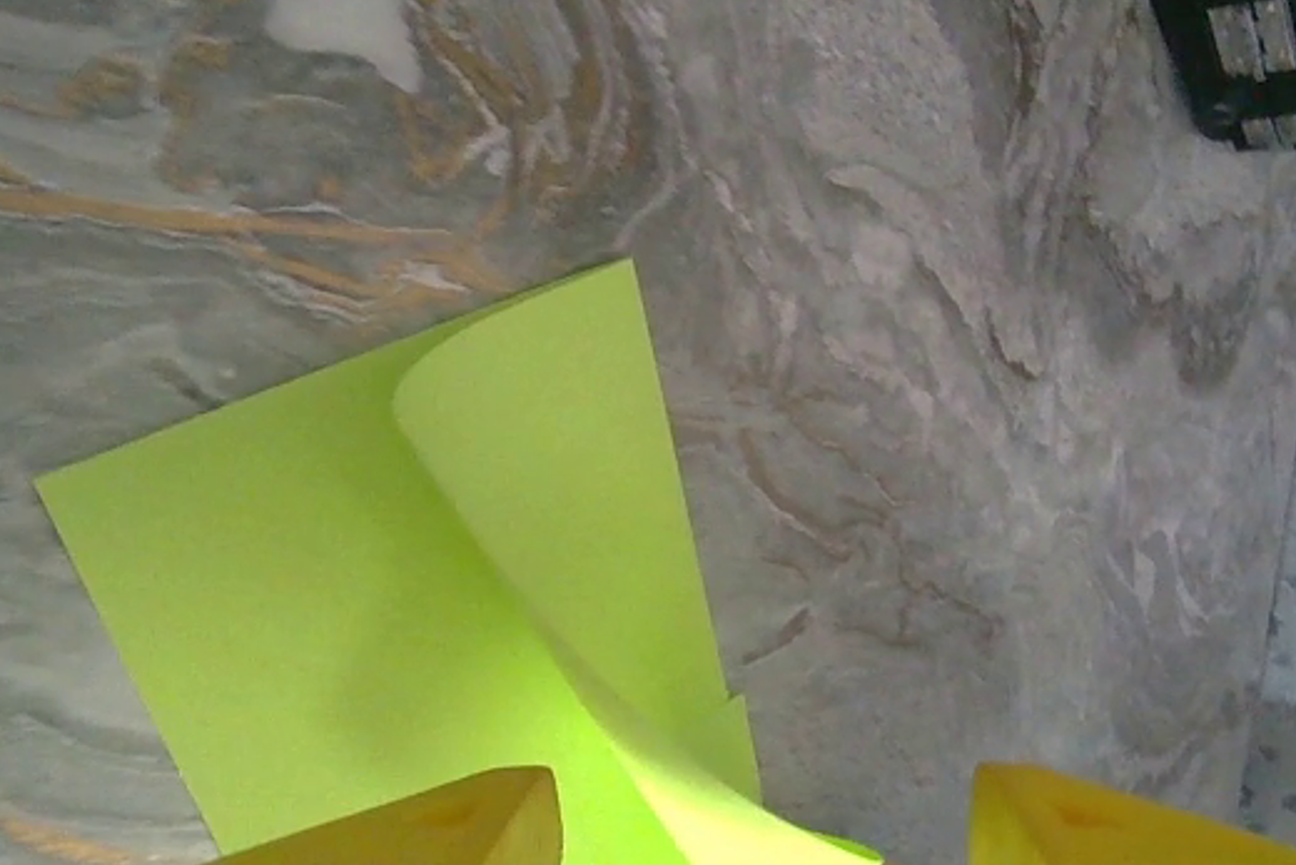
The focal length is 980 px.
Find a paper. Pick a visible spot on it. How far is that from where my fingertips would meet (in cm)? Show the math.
Where the fingertips would meet: at (761, 820), depth ≈ 9.3 cm
Paper: at (332, 651), depth ≈ 14.3 cm
Forward = object depth - fingertip depth = 14.3 - 9.3 = 5.0 cm
Right of the fingertips ≈ -6.2 cm
Down from the fingertips ≈ -0.6 cm
Total distance = sqrt(forward^2 + right^2 + down^2) = sqrt(5.0^2 + (-6.2)^2 + (-0.6)^2) = 8.0 cm
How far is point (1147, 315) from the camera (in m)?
0.367
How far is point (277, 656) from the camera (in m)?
0.137
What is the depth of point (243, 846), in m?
0.136
